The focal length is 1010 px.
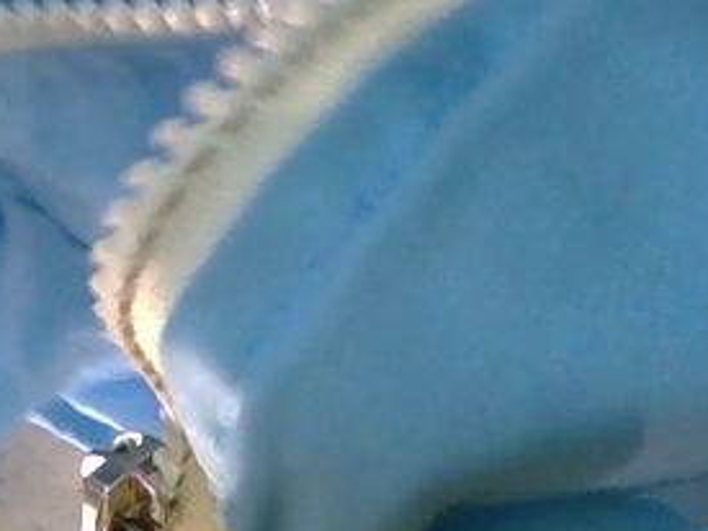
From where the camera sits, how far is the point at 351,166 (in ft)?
0.305

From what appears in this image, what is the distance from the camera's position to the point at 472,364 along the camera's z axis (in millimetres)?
80

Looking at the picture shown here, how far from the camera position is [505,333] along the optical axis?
8.2 cm

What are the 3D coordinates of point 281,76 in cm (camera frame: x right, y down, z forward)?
(-0.7, -1.9, 10.2)

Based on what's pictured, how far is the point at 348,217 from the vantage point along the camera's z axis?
90 mm

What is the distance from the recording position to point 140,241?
0.342 ft

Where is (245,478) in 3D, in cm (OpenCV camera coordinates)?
(-0.8, 1.6, 7.8)

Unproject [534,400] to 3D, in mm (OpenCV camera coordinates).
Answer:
(14, 11, 81)

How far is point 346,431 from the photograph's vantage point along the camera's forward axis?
78mm

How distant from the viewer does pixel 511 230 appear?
0.288ft

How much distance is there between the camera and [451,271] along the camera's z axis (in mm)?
85

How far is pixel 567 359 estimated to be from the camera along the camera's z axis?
83 mm

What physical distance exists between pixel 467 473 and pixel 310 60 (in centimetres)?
4.6
